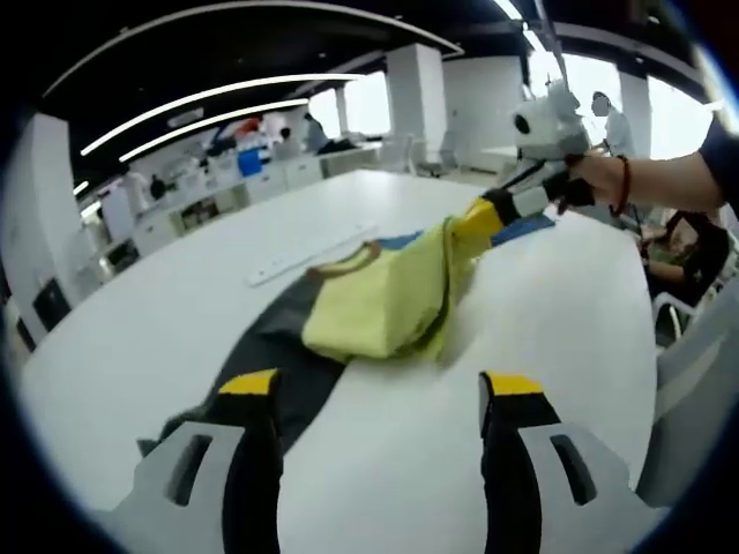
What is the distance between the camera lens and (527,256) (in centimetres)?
37.2

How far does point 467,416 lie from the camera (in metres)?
0.17

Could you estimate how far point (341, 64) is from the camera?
3920 millimetres

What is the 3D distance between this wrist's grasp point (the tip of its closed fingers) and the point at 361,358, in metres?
0.12

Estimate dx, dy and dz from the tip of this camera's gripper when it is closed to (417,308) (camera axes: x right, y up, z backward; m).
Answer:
(0.037, 0.017, -0.092)

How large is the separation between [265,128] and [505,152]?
541.2 centimetres

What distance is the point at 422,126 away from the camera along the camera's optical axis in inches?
145.28

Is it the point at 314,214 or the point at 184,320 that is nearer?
the point at 184,320

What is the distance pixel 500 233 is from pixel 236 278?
1.694ft

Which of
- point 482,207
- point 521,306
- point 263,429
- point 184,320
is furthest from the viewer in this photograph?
point 184,320

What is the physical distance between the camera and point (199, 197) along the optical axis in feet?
5.26

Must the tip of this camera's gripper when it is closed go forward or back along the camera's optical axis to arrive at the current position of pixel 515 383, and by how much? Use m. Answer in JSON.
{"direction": "back", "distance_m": 0.034}

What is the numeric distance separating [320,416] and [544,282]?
0.34 meters

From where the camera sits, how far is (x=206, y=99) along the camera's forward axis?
329.4 centimetres

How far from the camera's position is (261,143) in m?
4.81

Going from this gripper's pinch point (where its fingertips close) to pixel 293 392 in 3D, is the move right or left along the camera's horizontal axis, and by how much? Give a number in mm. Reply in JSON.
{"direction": "left", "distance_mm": 79}

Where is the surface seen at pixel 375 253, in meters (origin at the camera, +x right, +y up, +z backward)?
(-0.005, 0.031, -0.417)

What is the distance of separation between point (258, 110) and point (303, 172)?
454.5cm

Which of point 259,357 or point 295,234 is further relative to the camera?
point 295,234

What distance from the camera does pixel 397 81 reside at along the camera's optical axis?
3.50m

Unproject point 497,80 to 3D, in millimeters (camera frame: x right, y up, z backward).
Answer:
(2217, 3593, -3148)

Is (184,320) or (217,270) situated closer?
(184,320)

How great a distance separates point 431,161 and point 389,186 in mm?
3369

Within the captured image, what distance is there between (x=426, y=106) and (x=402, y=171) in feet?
6.83

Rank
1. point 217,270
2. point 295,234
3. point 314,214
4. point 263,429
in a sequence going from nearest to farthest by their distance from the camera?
1. point 263,429
2. point 217,270
3. point 295,234
4. point 314,214

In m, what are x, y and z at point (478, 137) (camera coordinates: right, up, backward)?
(1.960, 2.630, -4.035)

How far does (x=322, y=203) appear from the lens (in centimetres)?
72.0
